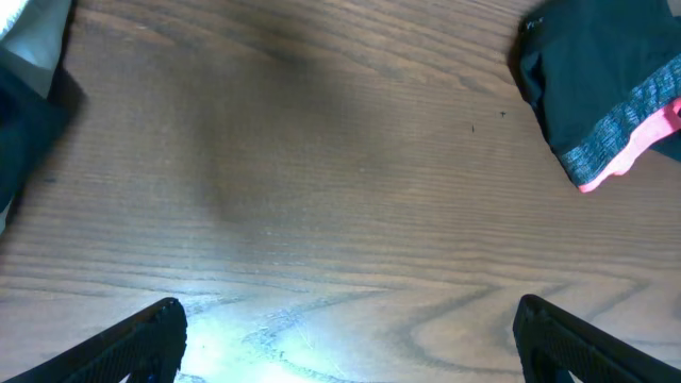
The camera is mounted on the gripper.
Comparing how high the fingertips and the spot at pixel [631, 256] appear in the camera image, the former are lower.
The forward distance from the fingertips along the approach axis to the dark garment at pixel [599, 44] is 28.5cm.
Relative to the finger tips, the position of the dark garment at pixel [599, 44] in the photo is higher.
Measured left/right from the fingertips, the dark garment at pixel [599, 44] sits 24.4cm right.
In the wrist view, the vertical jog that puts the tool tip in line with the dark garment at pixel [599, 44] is 5.5cm up.
